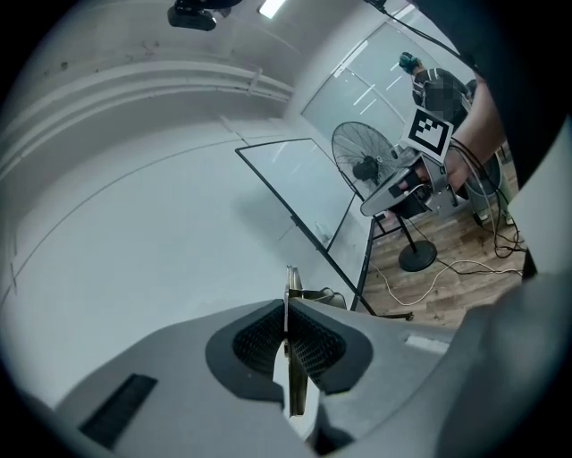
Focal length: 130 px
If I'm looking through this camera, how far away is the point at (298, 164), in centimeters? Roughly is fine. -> 113cm
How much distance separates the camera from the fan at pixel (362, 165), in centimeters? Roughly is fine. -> 100cm
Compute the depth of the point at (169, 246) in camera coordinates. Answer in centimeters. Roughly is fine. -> 65cm
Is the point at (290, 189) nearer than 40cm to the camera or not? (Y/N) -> N
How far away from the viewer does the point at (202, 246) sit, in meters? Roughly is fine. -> 0.76m
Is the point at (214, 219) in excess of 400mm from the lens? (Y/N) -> Y
